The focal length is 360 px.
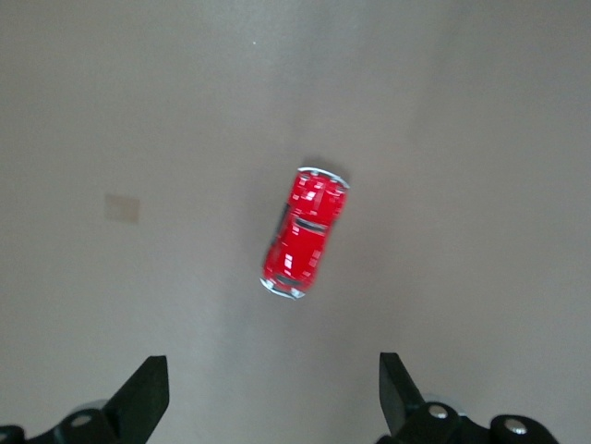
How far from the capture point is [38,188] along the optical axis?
0.972 feet

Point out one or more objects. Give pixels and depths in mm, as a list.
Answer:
- red beetle toy (307, 233): 288 mm

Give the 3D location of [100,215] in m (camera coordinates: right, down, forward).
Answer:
(-0.170, -0.009, 0.304)

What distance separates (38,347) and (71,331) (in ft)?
0.125

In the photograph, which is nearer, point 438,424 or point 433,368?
point 438,424

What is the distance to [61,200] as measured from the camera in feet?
0.983

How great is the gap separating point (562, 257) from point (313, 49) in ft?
0.942

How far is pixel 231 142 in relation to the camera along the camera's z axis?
290 mm

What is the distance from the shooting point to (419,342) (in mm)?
348

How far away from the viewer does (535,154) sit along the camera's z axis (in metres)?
0.297

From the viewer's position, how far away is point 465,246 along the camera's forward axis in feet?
1.050

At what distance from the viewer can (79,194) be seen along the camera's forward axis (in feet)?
0.980

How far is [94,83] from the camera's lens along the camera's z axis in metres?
0.274

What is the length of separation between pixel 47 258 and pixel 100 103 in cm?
14.6

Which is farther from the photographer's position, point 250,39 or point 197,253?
point 197,253

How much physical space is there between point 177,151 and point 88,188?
0.083 meters

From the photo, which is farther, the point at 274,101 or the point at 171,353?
the point at 171,353

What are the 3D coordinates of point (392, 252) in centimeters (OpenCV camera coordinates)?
(8.5, 2.4, 32.1)
